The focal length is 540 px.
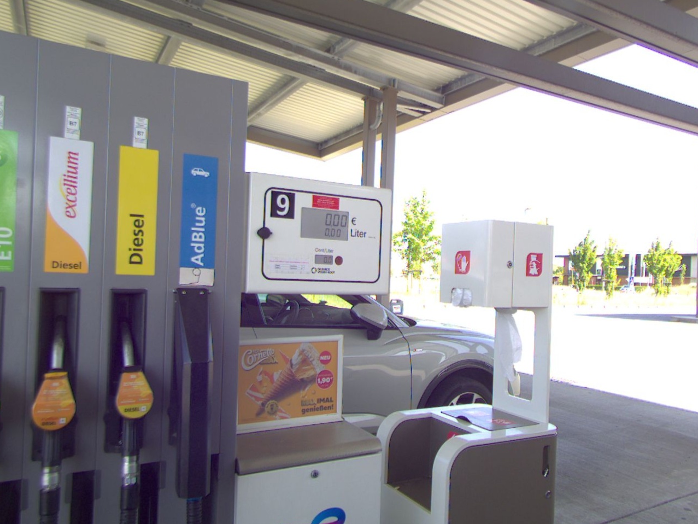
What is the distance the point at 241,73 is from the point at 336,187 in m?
0.42

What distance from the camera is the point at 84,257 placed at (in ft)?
4.23

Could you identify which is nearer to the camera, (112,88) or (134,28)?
(112,88)

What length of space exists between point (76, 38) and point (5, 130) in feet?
0.88

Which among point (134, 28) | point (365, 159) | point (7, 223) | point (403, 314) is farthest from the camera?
point (365, 159)

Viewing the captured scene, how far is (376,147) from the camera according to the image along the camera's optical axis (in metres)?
9.97

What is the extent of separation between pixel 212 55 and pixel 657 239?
52.7 meters

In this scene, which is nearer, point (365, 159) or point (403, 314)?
point (403, 314)

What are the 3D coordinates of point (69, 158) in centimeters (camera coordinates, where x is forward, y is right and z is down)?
(131, -67, -24)

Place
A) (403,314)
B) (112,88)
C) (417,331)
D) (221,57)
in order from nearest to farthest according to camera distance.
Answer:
(112,88)
(221,57)
(403,314)
(417,331)

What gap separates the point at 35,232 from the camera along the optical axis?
1245 mm

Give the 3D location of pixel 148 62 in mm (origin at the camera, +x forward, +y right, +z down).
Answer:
(1363, -503, -480)

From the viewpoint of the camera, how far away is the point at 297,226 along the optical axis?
1.79 metres

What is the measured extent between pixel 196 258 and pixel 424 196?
109ft

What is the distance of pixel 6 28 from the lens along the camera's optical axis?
4.51 ft

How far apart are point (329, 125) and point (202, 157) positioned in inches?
18.2

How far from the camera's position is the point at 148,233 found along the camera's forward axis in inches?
55.1

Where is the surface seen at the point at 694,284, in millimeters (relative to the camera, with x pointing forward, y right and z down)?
(17103, 11075, 691)

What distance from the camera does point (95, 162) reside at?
1.32 m

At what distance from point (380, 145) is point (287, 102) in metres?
8.42

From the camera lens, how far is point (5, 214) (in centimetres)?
121

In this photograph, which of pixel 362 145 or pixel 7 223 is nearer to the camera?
pixel 7 223

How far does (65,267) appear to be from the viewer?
1269 millimetres
